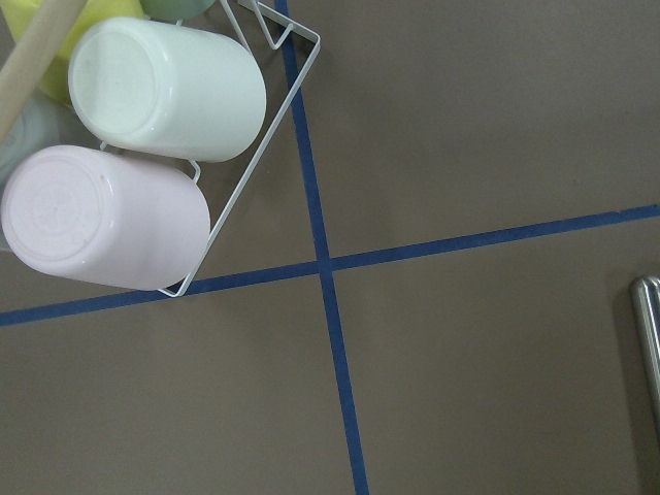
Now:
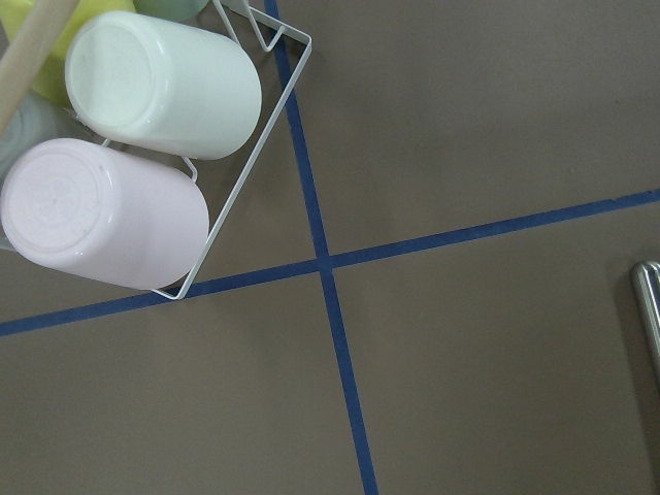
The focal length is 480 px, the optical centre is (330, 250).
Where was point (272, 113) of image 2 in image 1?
[278, 113]
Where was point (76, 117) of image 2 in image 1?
[80, 120]
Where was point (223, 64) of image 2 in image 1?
[228, 70]
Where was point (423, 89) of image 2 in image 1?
[431, 92]
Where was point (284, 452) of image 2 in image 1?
[277, 450]
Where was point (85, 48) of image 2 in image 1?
[89, 54]
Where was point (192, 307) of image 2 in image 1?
[191, 304]
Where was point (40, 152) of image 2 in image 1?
[41, 159]
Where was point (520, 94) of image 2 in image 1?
[529, 101]
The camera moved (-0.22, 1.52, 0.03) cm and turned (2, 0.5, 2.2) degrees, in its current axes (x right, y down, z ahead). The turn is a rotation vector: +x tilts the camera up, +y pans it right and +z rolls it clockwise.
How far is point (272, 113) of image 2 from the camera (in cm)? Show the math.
Same point in image 1: (278, 113)
Lens distortion: small
Corrected for the turn = (278, 113) rotated by (-2, -0.5, -2.2) degrees = (269, 133)
Shift in y = 133 - 113 = 20 px
Pixels from centre = 133 - 250 = -117 px
Depth = (focal length · move down - pixels from centre · move ahead) / shift = (480 · 1.52 - (-117) · 0.03) / 20 = (729.6 - (-3.51)) / 20 = 733.11 / 20 = 36.7 cm
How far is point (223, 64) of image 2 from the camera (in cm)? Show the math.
Same point in image 1: (228, 70)
Lens distortion: small
Corrected for the turn = (228, 70) rotated by (-2, -0.5, -2.2) degrees = (218, 93)
Shift in y = 93 - 64 = 29 px
Pixels from centre = 93 - 250 = -157 px
Depth = (focal length · move down - pixels from centre · move ahead) / shift = (480 · 1.52 - (-157) · 0.03) / 29 = (729.6 - (-4.71)) / 29 = 734.31 / 29 = 25.3 cm
